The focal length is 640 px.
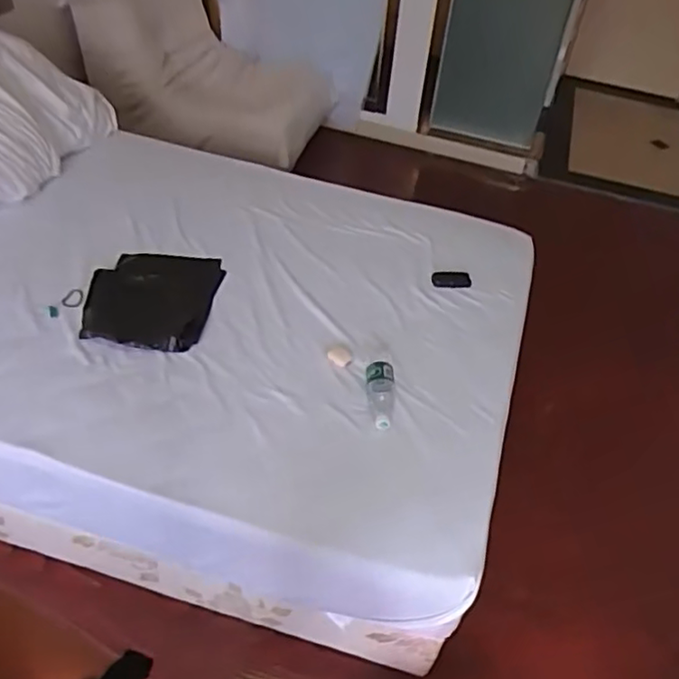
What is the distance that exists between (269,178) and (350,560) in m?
1.503

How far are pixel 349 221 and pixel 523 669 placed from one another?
53.50 inches

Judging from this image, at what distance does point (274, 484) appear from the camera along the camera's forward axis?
4.303 ft

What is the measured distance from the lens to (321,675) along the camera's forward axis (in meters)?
1.430

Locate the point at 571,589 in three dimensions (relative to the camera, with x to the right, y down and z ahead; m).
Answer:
(0.619, 0.667, 1.619)

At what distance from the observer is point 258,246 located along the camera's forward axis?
2036 millimetres

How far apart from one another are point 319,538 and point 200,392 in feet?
1.515

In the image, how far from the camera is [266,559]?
127.6 centimetres

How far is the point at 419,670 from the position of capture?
139.3cm

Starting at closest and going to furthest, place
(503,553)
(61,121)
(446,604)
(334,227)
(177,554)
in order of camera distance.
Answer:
1. (446,604)
2. (177,554)
3. (503,553)
4. (334,227)
5. (61,121)

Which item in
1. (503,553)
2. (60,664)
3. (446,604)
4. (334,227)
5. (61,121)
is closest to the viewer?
(60,664)

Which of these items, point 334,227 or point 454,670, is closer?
point 454,670

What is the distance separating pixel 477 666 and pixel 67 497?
3.266 ft

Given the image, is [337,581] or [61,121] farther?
[61,121]

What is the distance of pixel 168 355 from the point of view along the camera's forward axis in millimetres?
1566

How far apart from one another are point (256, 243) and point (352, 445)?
876mm

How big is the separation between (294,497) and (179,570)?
1.154ft

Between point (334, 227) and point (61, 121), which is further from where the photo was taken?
point (61, 121)

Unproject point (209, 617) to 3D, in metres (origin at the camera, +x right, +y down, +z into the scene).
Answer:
(-0.312, 0.676, 1.520)

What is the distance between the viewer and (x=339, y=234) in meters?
2.018

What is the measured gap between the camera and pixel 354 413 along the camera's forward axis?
1448mm

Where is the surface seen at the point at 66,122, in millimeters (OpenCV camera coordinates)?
(-919, -725, 2314)

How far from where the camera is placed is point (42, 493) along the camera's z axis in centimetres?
141.5
